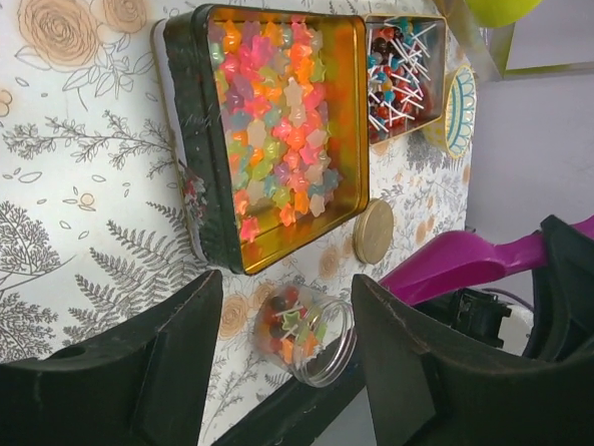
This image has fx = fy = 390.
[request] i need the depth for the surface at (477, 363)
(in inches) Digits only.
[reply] 2.6
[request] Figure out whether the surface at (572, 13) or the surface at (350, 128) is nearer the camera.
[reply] surface at (350, 128)
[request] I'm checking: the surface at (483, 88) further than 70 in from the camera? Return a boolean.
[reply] False
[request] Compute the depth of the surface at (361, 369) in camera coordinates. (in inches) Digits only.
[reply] 22.0
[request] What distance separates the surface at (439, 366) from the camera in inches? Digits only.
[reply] 2.6
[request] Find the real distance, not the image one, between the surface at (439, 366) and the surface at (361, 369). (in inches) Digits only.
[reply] 20.9
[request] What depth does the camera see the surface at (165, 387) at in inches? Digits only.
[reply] 3.3
